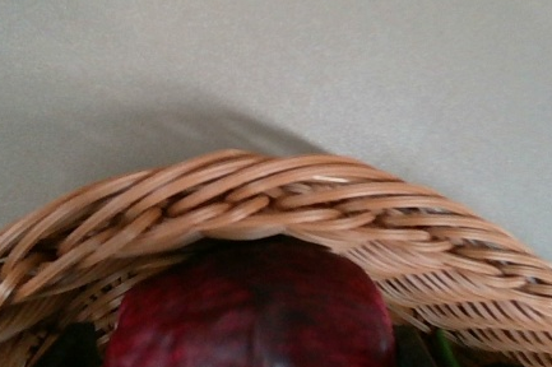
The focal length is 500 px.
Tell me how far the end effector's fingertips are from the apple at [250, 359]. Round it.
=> Around 2 in
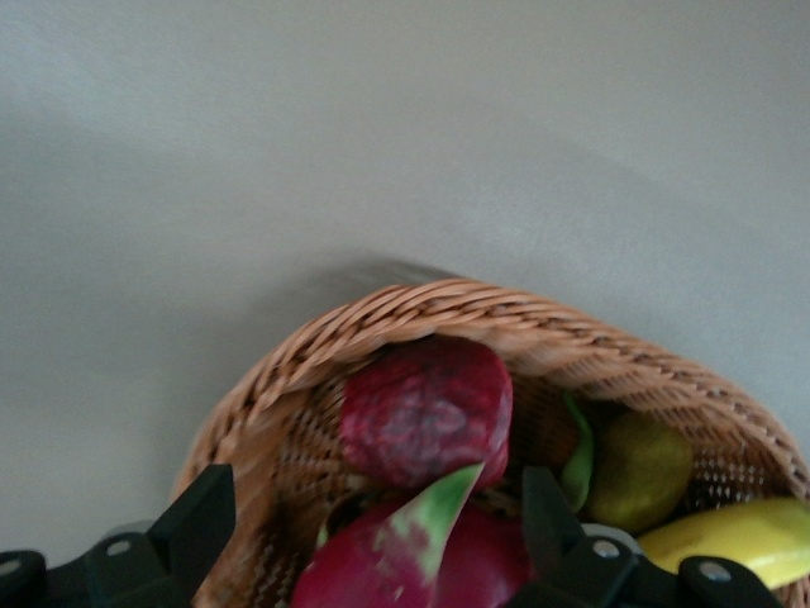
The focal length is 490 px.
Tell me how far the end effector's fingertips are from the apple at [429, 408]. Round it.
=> Around 2 in
